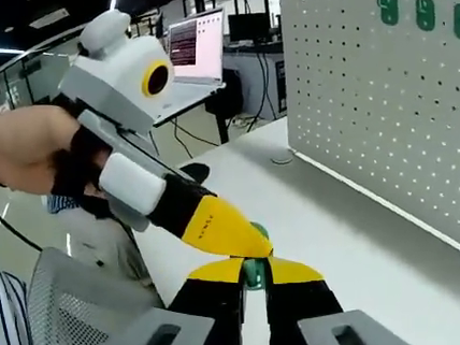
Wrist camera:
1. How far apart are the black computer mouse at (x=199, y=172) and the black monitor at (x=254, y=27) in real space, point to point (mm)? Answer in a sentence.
It comes to 2648 millimeters.
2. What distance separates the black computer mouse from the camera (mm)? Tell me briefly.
475 millimeters, roughly.
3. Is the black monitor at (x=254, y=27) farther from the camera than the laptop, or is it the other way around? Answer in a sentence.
The black monitor is farther.
